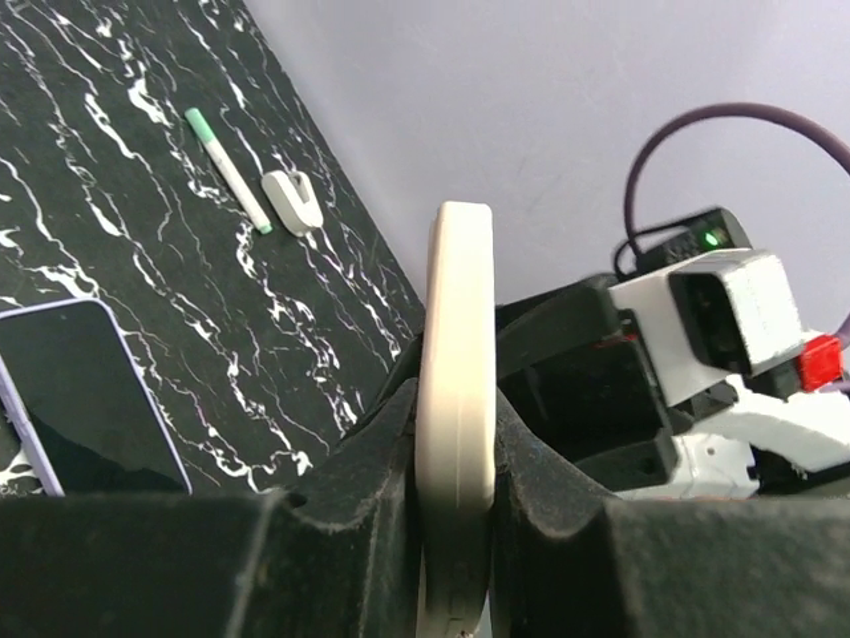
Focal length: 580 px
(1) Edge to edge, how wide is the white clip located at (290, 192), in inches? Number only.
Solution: 1.7
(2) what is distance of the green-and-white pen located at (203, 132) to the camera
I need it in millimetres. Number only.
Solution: 506
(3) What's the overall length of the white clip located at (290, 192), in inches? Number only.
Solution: 2.6
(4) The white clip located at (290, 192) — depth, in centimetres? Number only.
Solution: 56.2
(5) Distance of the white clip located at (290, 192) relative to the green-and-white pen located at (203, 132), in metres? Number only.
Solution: 0.092
